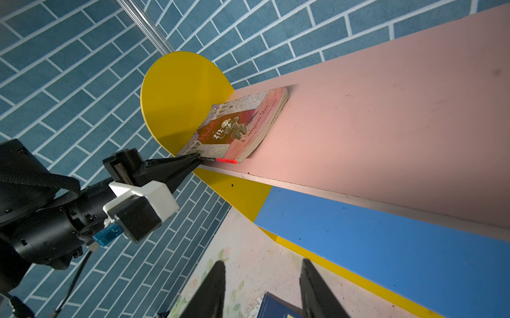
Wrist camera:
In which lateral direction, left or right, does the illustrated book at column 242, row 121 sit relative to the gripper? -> Left.
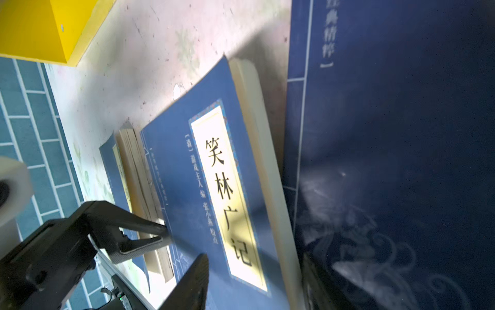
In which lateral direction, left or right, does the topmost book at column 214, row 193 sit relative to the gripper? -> Left.
